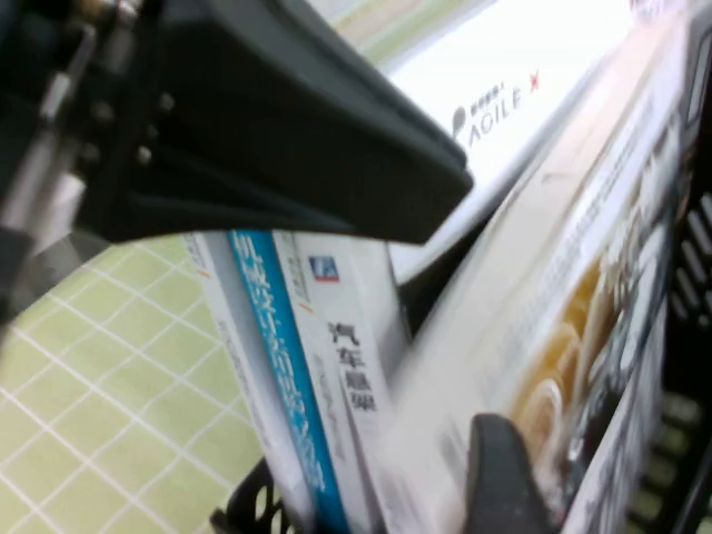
What's the camera's distance to pixel (485, 487)?
8.8 centimetres
From the camera's point of view, is pixel (290, 478) or pixel (486, 506) farther away?
Pixel (290, 478)
distance from pixel (290, 478) to pixel (247, 239)?
14.1 centimetres
